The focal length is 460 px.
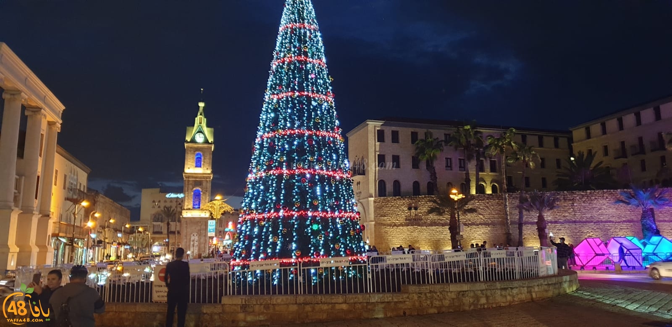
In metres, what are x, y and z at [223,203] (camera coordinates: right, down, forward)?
(-15.01, 5.26, 60.62)

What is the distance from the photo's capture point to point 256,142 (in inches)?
575

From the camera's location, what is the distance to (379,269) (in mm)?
10953

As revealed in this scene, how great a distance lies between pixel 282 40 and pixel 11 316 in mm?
10440

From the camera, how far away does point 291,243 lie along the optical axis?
44.0 ft

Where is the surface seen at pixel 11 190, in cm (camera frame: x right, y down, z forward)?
(-1647, 137, 2316)

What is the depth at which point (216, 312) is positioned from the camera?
942 cm

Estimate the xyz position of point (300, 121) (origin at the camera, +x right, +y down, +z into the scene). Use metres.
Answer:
(-1.12, -1.29, 14.16)

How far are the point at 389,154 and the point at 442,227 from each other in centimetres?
884

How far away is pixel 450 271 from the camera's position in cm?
1380

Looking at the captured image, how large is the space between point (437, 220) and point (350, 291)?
111 ft

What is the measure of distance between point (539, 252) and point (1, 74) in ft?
79.4

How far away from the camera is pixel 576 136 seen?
53.7 meters

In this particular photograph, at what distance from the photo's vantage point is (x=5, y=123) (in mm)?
23641

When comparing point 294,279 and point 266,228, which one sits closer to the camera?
point 294,279

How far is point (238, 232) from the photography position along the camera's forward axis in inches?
557

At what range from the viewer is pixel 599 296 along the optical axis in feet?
39.7

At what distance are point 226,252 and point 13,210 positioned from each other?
16.5 meters

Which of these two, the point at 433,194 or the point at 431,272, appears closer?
the point at 431,272

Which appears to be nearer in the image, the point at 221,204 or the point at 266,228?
the point at 266,228

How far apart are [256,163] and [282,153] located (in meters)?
0.98

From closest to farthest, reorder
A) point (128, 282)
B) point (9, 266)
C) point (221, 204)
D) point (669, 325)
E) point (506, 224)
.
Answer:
1. point (669, 325)
2. point (128, 282)
3. point (9, 266)
4. point (506, 224)
5. point (221, 204)

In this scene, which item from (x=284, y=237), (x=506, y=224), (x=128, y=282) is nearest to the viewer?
(x=128, y=282)
